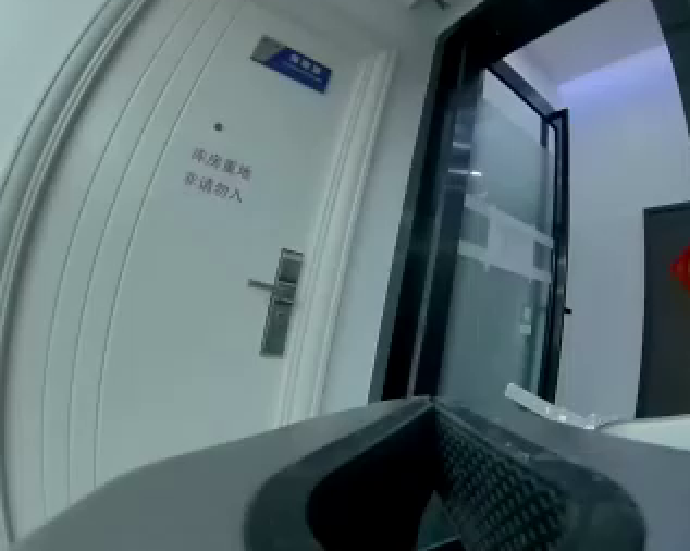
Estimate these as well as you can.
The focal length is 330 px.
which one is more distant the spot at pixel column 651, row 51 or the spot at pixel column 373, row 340 spot at pixel column 651, row 51
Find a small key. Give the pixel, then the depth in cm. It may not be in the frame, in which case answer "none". none
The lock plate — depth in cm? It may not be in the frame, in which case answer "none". 104.0
